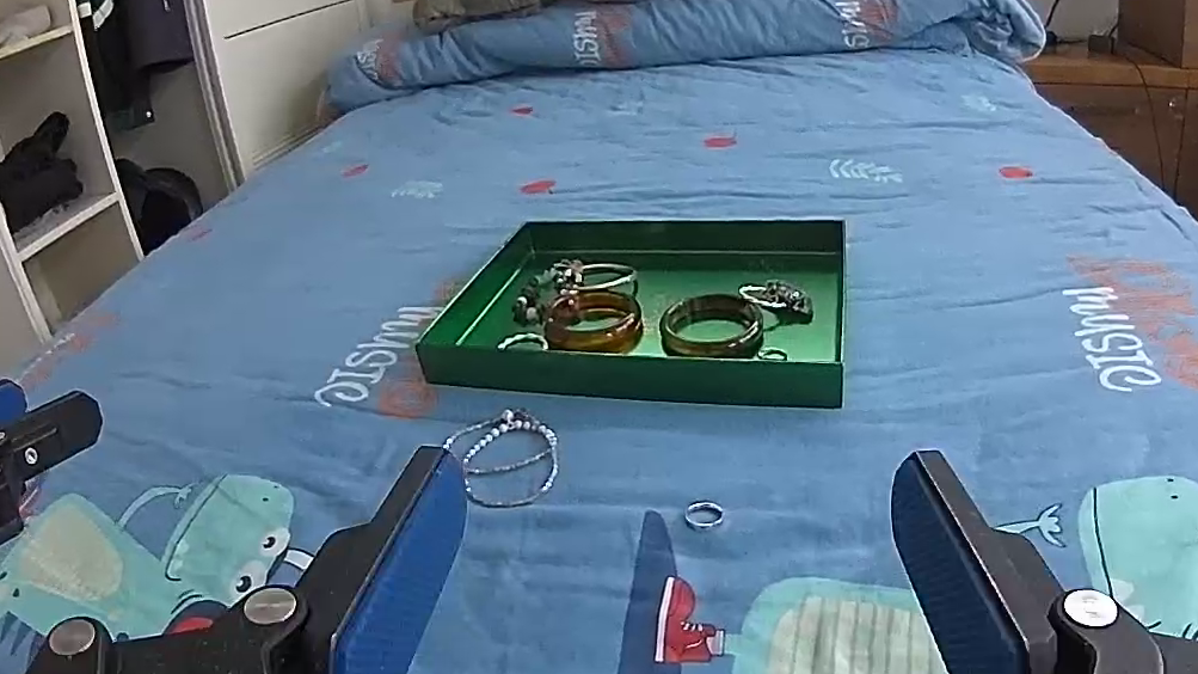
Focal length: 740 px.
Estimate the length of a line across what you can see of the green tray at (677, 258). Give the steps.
Physical span ≈ 31.5 cm
Edges: (441, 313), (842, 313)
Span in pixels = 842 − 441 = 401 px
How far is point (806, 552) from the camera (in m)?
0.35
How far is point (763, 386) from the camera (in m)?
0.46
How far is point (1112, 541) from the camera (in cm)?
31.6
